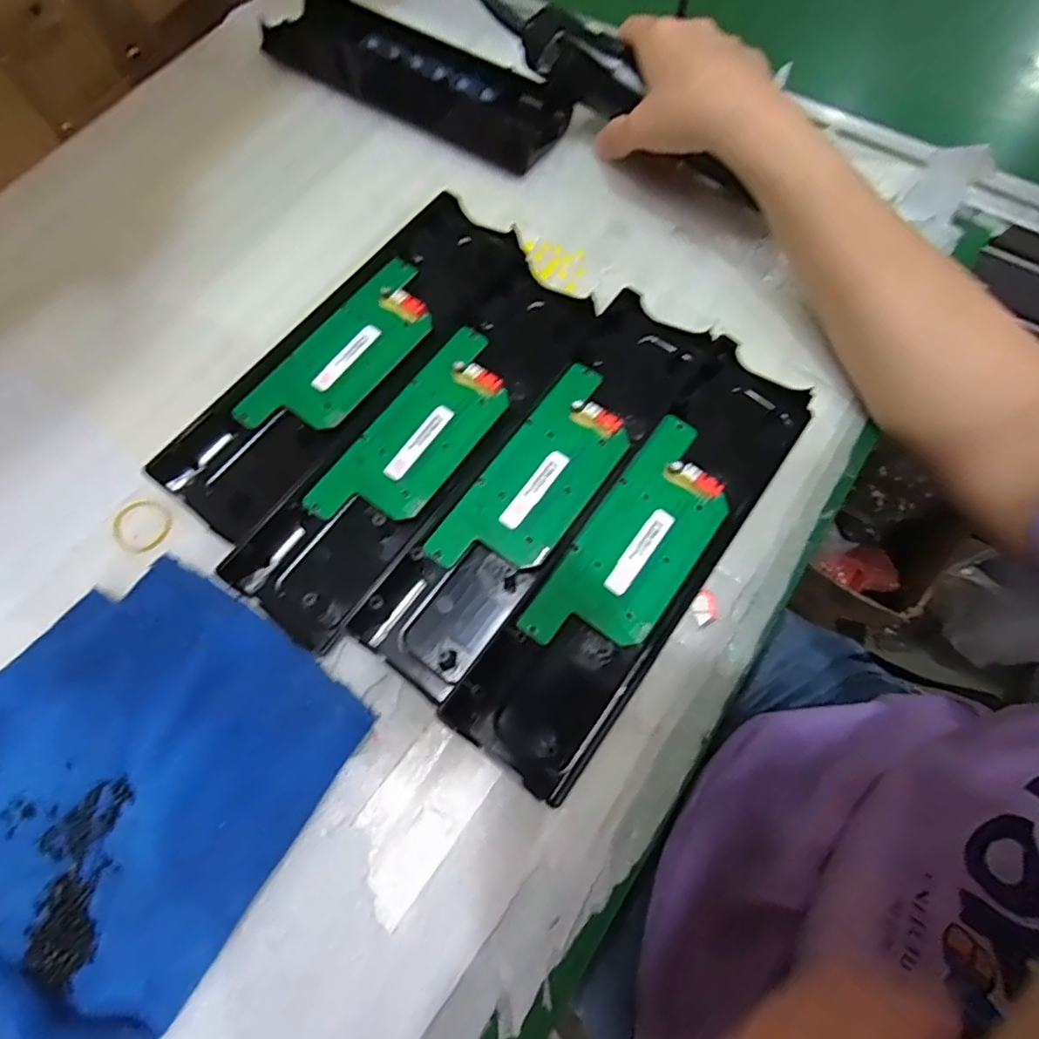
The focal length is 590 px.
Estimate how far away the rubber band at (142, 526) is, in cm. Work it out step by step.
Edges: (111, 526), (173, 526)
Physical size ≈ 3.3 cm
Apparent size = 173 − 111 = 62 px
Distance from the camera = focal length × physical size / apparent size = 590 × 3.3 / 62 = 31.4 cm
